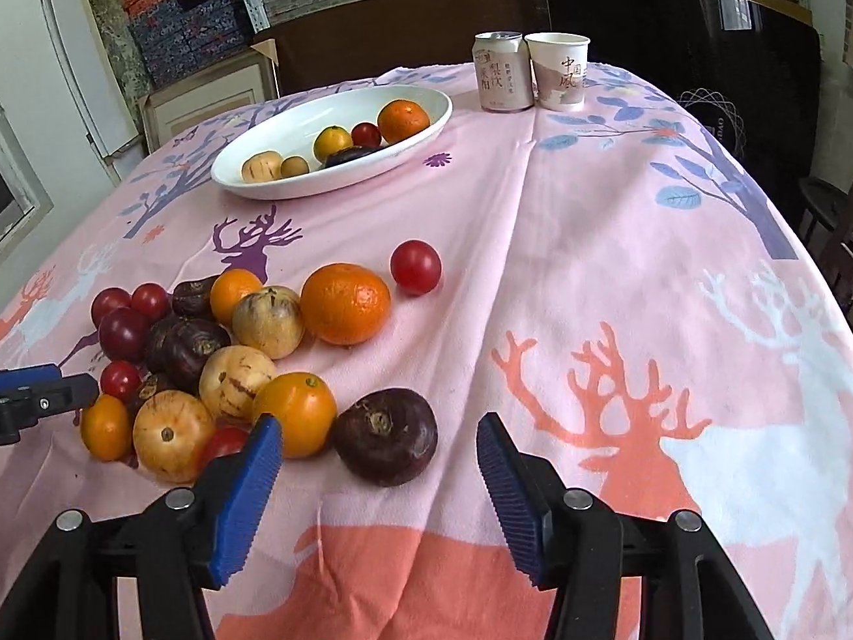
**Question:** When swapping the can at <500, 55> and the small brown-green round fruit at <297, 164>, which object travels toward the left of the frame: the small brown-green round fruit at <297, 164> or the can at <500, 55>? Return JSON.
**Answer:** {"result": "the can"}

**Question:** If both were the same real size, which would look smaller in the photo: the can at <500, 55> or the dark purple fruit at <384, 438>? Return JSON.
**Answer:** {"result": "the can"}

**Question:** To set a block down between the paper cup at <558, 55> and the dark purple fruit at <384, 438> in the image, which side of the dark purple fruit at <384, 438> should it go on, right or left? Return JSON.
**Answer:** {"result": "right"}

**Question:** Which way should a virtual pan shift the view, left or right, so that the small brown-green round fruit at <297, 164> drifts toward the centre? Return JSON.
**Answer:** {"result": "left"}

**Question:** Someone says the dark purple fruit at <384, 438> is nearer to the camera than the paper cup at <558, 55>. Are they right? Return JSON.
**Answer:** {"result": "yes"}

